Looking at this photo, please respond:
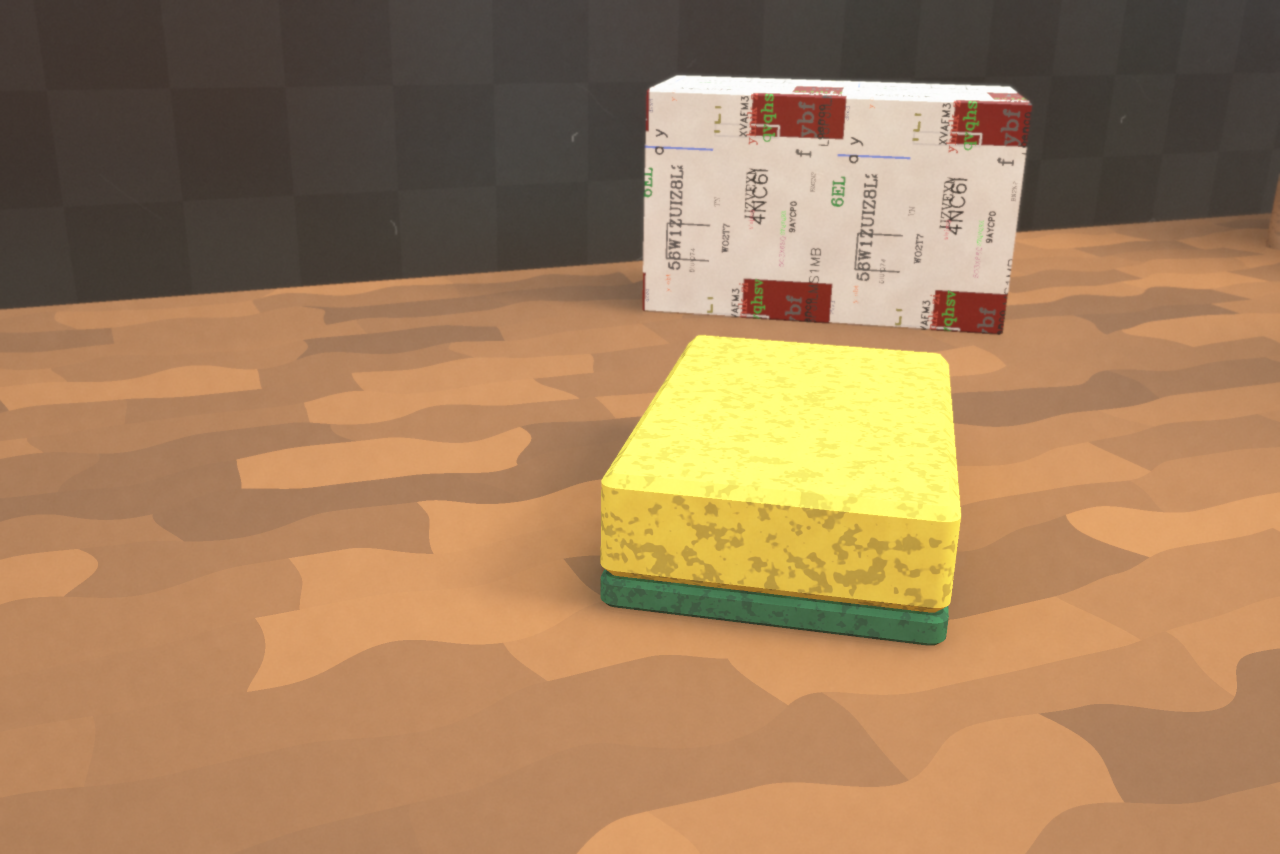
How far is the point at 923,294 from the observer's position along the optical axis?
40.4 centimetres

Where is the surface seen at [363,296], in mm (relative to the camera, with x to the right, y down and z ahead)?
(-100, -47, 436)

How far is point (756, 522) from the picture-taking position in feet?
0.692

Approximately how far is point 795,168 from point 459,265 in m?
0.235

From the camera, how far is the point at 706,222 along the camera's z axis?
408 millimetres

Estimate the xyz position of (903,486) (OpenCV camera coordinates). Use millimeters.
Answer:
(46, 10, 213)

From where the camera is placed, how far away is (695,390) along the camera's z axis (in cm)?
26.0

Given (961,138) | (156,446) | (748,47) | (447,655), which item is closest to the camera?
(447,655)

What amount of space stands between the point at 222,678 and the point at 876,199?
10.67 inches

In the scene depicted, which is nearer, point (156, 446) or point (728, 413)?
point (728, 413)

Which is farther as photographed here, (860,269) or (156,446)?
(860,269)

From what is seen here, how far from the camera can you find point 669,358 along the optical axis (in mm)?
372

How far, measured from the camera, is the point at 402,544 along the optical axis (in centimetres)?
24.7

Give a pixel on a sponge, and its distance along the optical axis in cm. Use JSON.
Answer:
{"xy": [790, 492], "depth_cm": 21.0}

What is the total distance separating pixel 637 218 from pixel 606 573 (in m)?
0.415

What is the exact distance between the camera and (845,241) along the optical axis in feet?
1.320

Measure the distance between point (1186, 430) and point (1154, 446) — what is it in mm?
18

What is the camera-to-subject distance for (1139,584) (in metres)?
0.236
